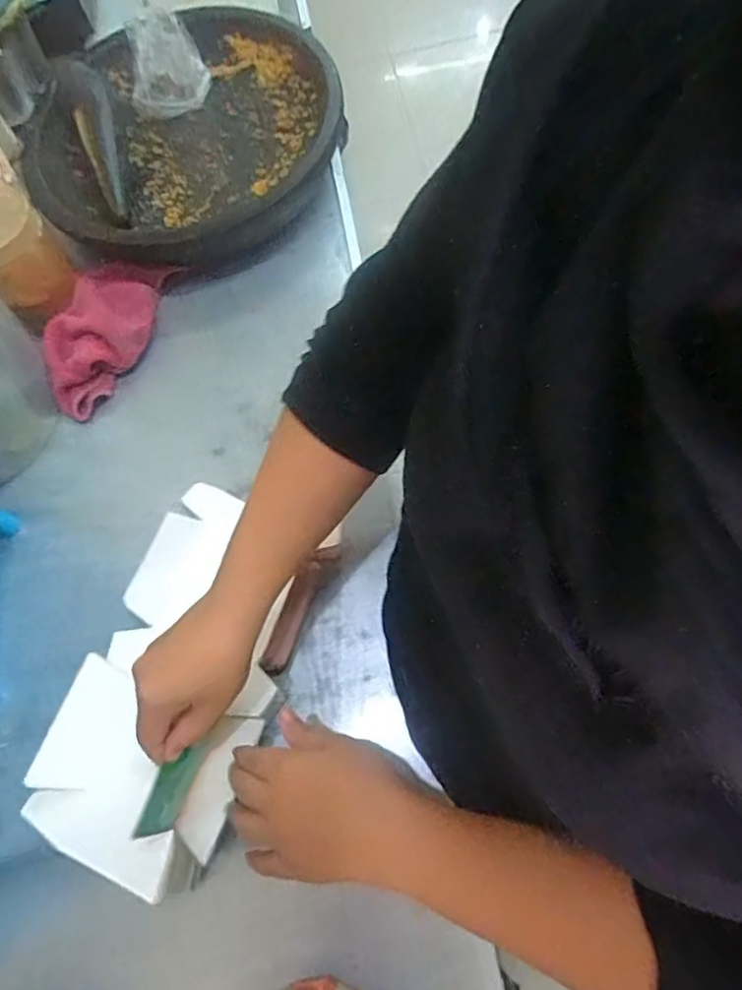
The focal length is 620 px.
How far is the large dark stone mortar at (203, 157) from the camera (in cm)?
75.8
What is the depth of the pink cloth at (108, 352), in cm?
67.4
